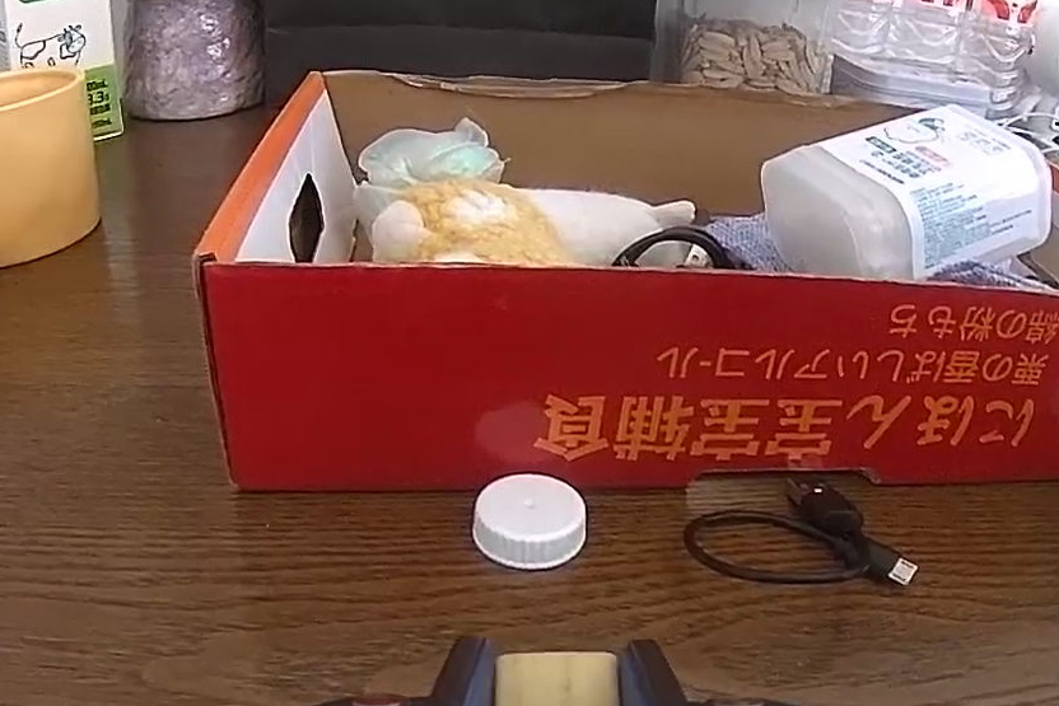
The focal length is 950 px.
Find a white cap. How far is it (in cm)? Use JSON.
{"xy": [526, 517], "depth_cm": 24.6}
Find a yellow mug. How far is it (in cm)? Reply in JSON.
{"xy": [3, 172], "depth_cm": 36.2}
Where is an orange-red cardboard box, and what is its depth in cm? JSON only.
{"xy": [349, 373], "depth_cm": 24.0}
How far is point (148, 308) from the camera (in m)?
0.356
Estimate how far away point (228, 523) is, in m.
0.251
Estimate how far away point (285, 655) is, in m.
0.212
